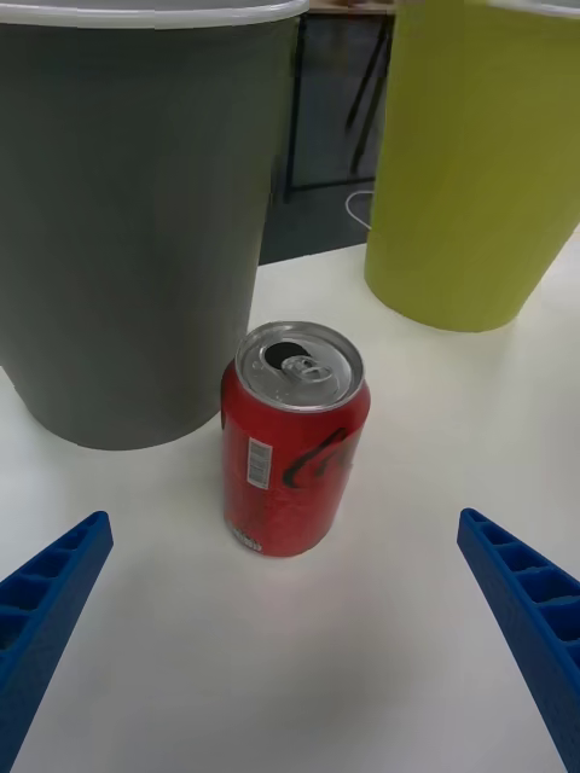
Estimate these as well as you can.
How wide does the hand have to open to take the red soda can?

Around 5.7 cm across.

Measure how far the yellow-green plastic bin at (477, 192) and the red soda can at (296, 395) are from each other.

24.0 cm

